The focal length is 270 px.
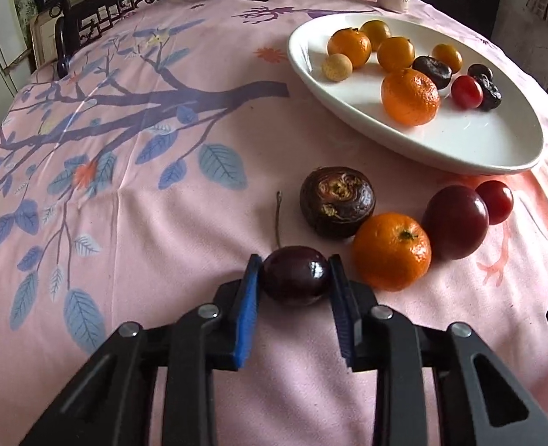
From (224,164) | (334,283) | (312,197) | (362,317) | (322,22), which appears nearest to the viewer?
(362,317)

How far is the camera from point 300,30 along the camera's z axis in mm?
198

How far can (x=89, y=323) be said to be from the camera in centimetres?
11.3

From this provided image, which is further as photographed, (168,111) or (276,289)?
(168,111)

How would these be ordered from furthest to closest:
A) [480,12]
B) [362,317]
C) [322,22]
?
1. [480,12]
2. [322,22]
3. [362,317]

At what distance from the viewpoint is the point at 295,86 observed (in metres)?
0.198

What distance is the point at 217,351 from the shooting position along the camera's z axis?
71mm

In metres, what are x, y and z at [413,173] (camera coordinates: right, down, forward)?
(0.091, -0.031, 0.157)

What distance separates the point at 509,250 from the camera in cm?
12.7

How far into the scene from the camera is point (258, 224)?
14.4cm

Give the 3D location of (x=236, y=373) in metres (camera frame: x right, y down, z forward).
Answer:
(-0.018, 0.068, 0.107)

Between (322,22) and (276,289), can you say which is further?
(322,22)

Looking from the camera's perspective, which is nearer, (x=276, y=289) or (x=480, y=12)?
(x=276, y=289)

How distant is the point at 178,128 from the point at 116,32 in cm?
34.1

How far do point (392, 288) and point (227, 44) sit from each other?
0.277 metres

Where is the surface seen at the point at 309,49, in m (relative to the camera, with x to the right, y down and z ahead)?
(0.030, -0.154, 0.201)

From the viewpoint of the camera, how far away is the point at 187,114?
0.188 meters

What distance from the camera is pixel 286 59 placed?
218mm

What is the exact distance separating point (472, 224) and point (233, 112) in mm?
174

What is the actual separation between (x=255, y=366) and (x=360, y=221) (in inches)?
3.34

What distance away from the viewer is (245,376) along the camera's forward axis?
106 mm

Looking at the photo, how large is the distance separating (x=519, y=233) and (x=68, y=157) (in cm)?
36.0

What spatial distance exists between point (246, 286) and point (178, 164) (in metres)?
0.103
